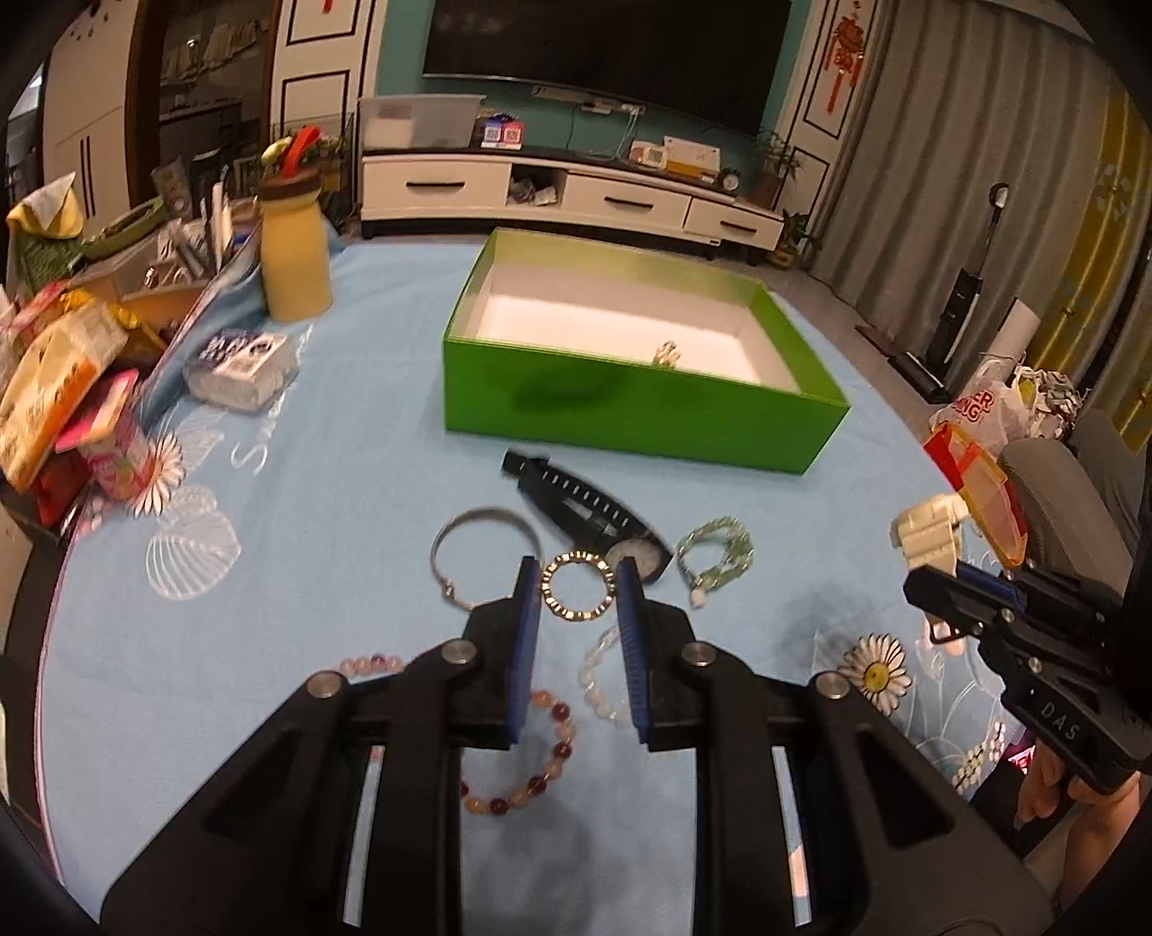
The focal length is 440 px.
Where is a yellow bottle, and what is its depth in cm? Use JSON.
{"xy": [292, 245], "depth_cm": 29.7}
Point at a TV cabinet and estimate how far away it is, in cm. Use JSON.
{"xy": [569, 194], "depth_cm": 164.3}
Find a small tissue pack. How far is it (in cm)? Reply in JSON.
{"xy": [242, 363], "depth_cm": 24.6}
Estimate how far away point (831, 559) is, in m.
0.266
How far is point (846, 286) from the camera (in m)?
2.201
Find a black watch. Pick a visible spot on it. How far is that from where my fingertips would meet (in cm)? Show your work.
Where the fingertips would meet: pixel (575, 571), depth ≈ 13.1 cm
Black watch: pixel (584, 507), depth ≈ 23.2 cm
Ahead = object depth - fingertip depth = 23.2 - 13.1 = 10.1 cm
Right of the fingertips ≈ 0.5 cm
Down from the fingertips ≈ -0.8 cm
Total distance = √(ahead² + right² + down²) = √(10.1² + 0.5² + (-0.8)²) = 10.1 cm
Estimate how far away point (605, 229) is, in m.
1.845
